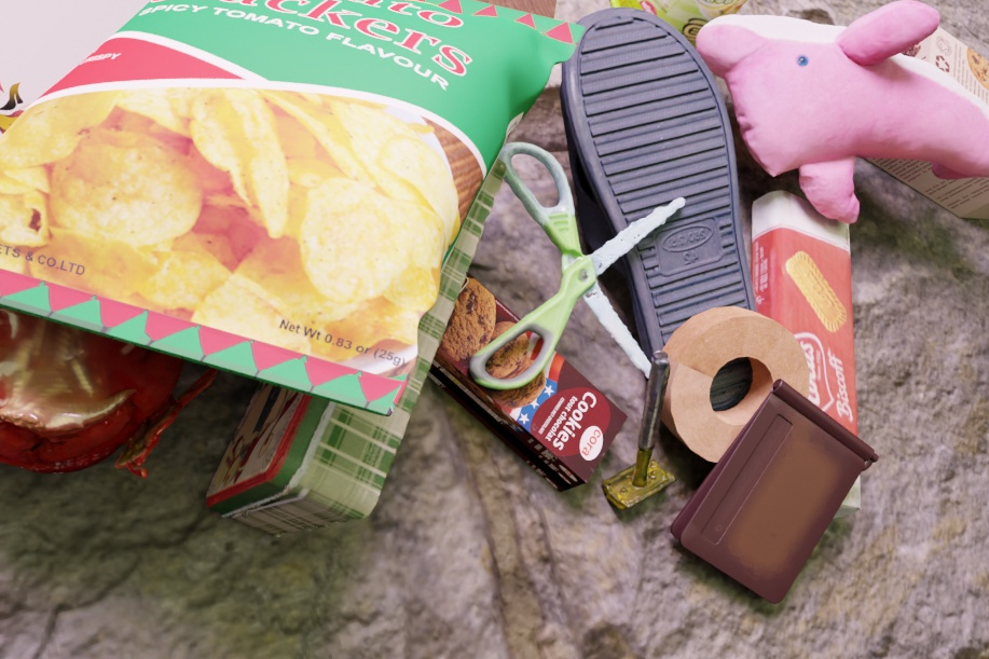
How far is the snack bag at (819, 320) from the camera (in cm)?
69.1
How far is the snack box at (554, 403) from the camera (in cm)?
57.3
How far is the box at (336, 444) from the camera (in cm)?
49.5
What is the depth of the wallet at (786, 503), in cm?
60.7
